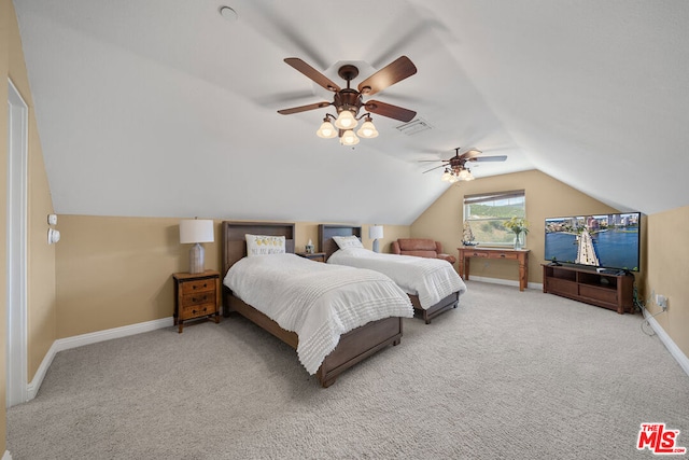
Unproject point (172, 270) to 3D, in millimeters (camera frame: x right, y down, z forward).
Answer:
(-2221, 529, 3217)

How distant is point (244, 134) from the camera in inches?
110

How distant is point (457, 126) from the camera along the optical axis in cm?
308

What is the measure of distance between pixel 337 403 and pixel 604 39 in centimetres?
245

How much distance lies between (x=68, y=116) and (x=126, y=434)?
8.09 ft

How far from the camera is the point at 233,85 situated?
7.39 ft

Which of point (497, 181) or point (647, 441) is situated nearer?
point (647, 441)

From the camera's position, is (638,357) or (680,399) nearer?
(680,399)

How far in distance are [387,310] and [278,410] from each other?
1179 mm

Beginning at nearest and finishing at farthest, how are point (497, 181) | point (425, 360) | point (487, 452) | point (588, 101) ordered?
point (487, 452)
point (588, 101)
point (425, 360)
point (497, 181)

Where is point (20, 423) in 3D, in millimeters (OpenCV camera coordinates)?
(-2013, 1206, 1548)

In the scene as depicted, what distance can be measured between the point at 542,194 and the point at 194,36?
19.6ft

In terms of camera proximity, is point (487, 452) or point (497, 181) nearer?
point (487, 452)

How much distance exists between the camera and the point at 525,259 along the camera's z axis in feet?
16.0

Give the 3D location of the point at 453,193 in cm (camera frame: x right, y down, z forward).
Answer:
(272, -91, 620)

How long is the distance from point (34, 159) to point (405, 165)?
4.51 meters

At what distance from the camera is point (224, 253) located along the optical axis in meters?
3.55

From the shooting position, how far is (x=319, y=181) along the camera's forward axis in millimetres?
4012

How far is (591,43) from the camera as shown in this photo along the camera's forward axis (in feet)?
3.74

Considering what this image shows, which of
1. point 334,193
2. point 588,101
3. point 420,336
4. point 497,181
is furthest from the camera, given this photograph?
point 497,181

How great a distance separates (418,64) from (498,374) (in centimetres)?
260

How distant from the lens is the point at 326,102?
74.9 inches

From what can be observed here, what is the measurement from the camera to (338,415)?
1627mm
